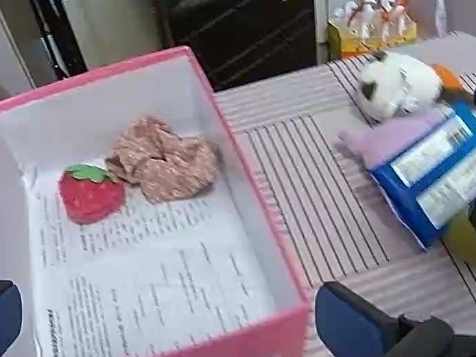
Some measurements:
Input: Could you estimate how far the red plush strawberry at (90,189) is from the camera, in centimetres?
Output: 47.7 centimetres
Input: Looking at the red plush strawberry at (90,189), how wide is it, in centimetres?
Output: 5.5 centimetres
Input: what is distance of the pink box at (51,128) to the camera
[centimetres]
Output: 50.6 centimetres
